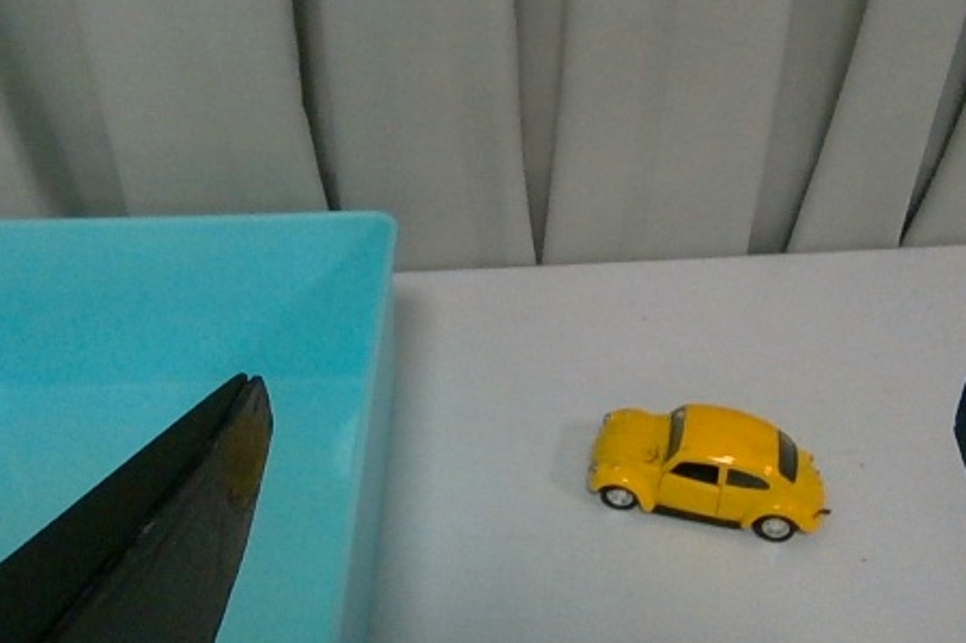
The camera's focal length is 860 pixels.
How wide is the small rounded beetle toy car, so I know how far to open the claw?
A: 0.8 inches
B: 1.9 inches
C: 3.0 inches
D: 1.2 inches
Answer: B
What depth does the camera see the shallow turquoise plastic tray at?
A: 17.5 inches
B: 8.3 inches
Answer: A
How long do you think the small rounded beetle toy car is?
A: 8.8 inches
B: 1.9 inches
C: 19.1 inches
D: 4.0 inches
Answer: D
